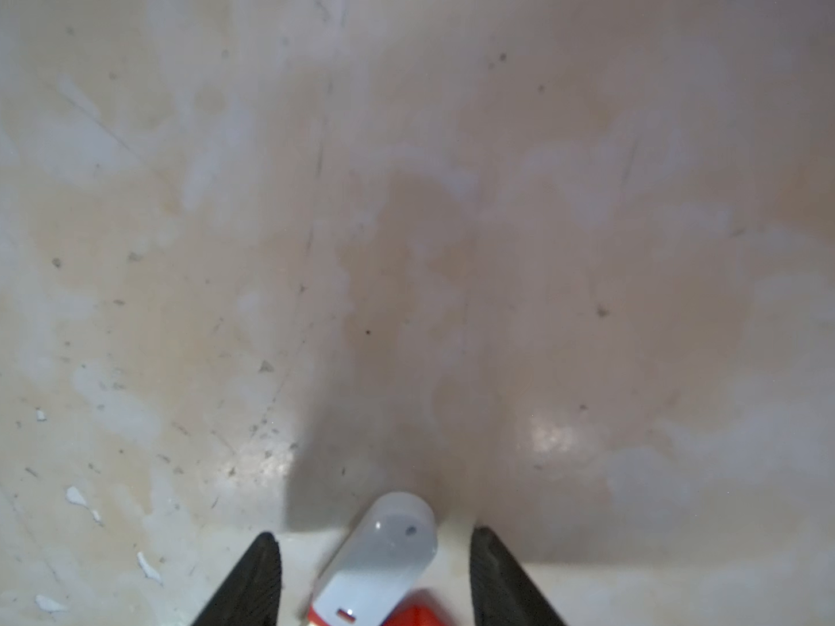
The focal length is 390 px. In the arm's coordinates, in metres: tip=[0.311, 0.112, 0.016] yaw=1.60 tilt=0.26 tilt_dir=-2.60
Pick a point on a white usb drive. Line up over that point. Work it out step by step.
White usb drive: at (387, 569)
Where the gripper would land: (378, 540)
Gap right in the picture ≈ 0.003 m
Gap up in the picture ≈ -0.008 m
Picture right, in the arm's axes = (cos(yaw), sin(yaw)) = (cos(1.60), sin(1.60)) = (-0.029, 1.000)
Picture up, in the arm's axes = (-sin(yaw), cos(yaw)) = (-1.000, -0.029)
Move = gap right × picture right + gap up × picture up = 0.003 × (-0.029, 1.000) + (-0.008) × (-1.000, -0.029) = (0.008, 0.003) m
New position = tip + move = (0.311, 0.112) + (0.008, 0.003) = (0.319, 0.115) m
Length of the move = √(0.008² + 0.003²) = 0.009 m
Already lined up (within 0.02 m)? 0.009 < 0.02, so yes
